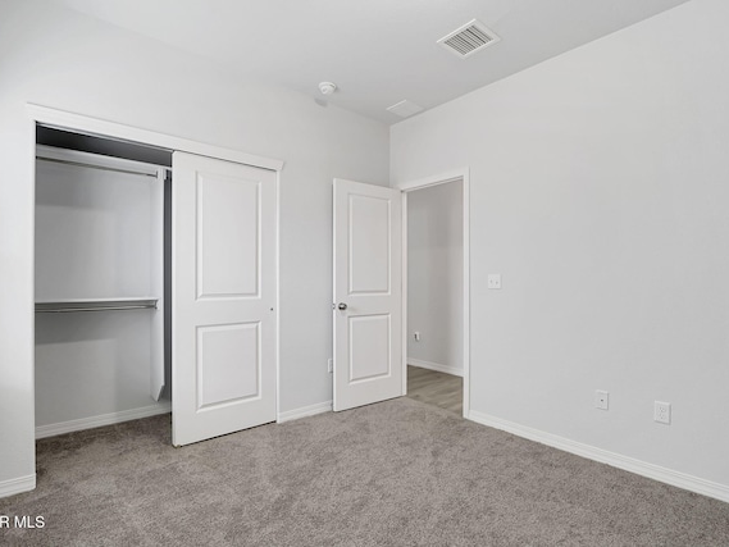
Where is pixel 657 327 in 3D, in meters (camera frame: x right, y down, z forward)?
(1.68, 0.31, 2.32)

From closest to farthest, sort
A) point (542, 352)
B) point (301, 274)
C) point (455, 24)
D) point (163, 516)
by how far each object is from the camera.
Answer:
point (163, 516) < point (455, 24) < point (542, 352) < point (301, 274)

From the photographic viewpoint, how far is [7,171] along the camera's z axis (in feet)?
6.93

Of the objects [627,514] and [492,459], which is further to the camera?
[492,459]

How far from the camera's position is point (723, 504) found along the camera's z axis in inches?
80.5

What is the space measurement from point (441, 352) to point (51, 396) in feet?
12.8

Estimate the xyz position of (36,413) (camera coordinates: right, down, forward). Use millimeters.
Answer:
(-2297, 978, 2843)

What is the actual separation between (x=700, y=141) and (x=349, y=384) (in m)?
2.87

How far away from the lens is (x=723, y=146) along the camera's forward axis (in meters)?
2.10

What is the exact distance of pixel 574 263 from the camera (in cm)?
267

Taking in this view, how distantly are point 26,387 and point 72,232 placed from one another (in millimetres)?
1295

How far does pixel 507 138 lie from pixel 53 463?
12.2ft

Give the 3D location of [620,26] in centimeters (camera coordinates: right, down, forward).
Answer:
(153, -148, 243)

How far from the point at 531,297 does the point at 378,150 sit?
2006 mm

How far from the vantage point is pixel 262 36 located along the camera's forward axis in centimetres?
255

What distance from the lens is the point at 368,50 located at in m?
2.68

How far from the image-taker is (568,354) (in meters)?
2.70

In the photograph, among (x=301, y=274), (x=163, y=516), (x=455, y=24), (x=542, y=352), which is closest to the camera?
(x=163, y=516)

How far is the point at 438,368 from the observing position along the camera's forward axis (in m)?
5.12

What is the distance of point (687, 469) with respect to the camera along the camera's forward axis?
7.22ft

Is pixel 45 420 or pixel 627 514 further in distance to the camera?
pixel 45 420

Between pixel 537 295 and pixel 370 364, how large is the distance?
155cm

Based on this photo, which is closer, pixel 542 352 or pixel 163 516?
pixel 163 516
